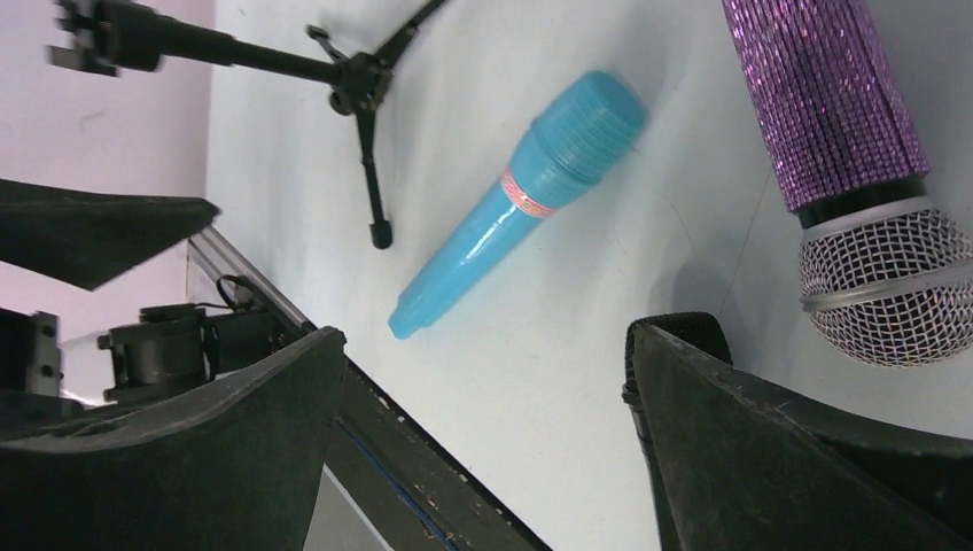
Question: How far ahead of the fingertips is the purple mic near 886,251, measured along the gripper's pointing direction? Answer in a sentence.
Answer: The along-axis distance from the fingertips to the purple mic near 886,251 works out to 0.7 inches.

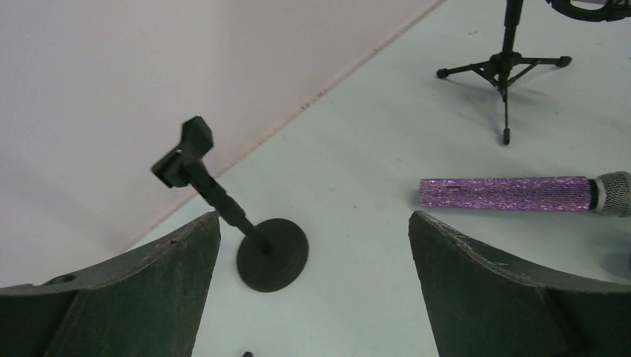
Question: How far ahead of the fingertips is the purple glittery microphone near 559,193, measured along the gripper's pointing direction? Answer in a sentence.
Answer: The along-axis distance from the fingertips to the purple glittery microphone near 559,193 works out to 5.3 inches.

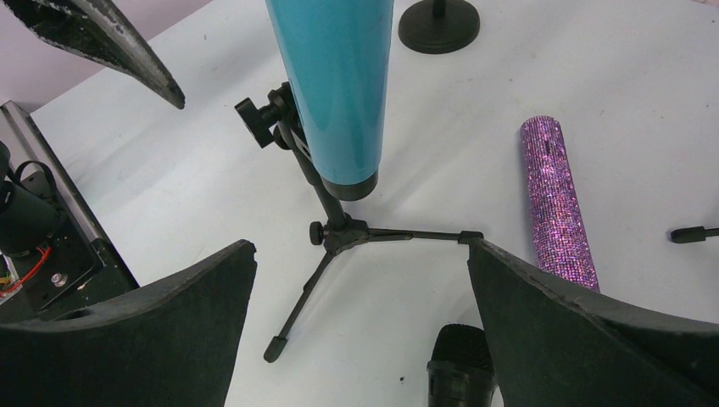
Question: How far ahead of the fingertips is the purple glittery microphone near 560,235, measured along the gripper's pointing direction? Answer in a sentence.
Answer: The along-axis distance from the fingertips to the purple glittery microphone near 560,235 works out to 3.2 inches.

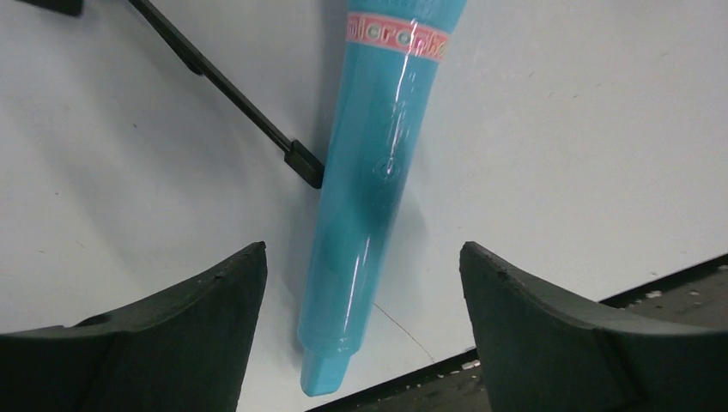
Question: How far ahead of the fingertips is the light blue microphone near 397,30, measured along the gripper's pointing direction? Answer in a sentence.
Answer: The along-axis distance from the fingertips to the light blue microphone near 397,30 works out to 1.5 inches.

